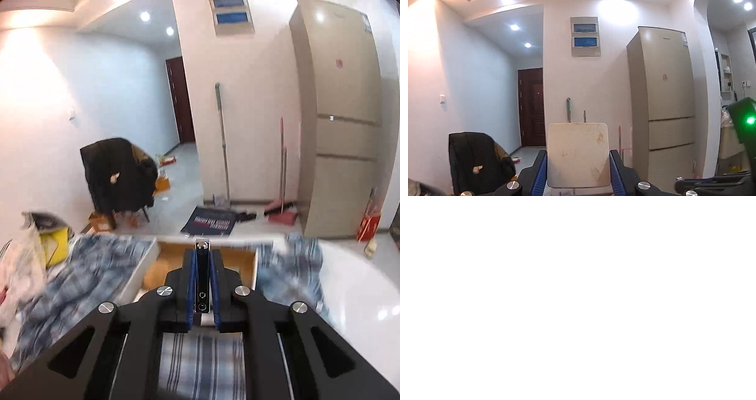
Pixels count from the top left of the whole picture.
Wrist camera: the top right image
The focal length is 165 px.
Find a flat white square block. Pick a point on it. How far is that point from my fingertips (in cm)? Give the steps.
Where the fingertips would meet: at (578, 154), depth ~ 13.1 cm
Flat white square block: at (578, 142), depth ~ 11.8 cm
Ahead = object depth - fingertip depth = 11.8 - 13.1 = -1.3 cm
Right of the fingertips ~ 0.1 cm
Down from the fingertips ~ -1.2 cm
Total distance = sqrt(ahead**2 + right**2 + down**2) = sqrt((-1.3)**2 + 0.1**2 + (-1.2)**2) = 1.8 cm
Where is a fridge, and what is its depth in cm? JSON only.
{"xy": [661, 104], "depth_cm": 125.6}
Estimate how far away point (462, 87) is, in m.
1.927
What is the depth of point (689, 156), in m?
1.270
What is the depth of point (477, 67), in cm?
233.1
